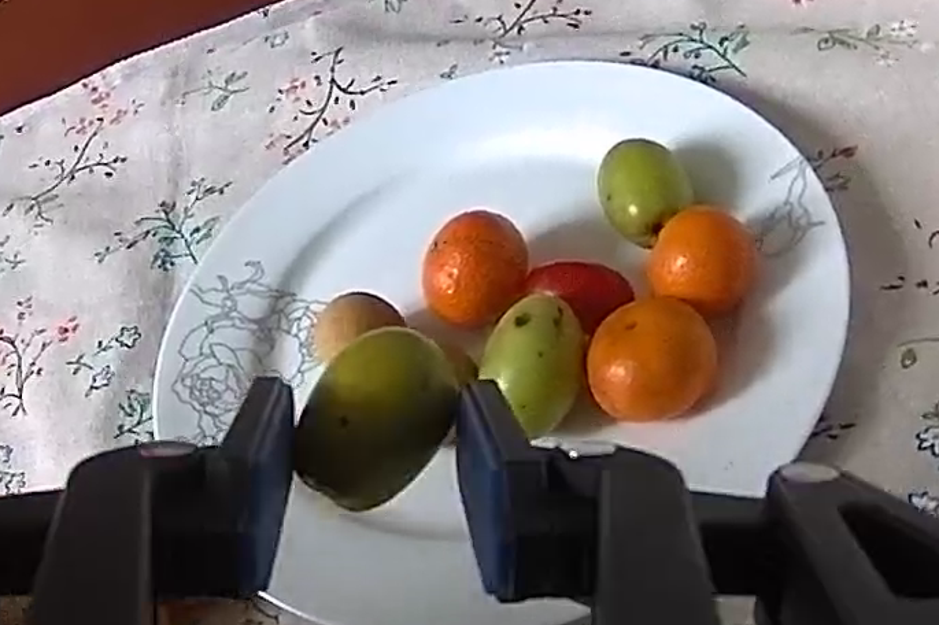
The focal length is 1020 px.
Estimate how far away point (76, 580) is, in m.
0.071
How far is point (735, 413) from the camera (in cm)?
23.7
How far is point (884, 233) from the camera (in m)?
0.272
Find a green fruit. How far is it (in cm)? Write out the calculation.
Position in the image: (377, 415)
Edges: (322, 494), (429, 340)
Size in the image = √((429 − 322)² + (494 − 340)²) = 188 px
Real size ≈ 2.7 cm
Depth = focal length × real size ÷ size in the image = 1020 × 2.7 ÷ 188 = 14.6 cm
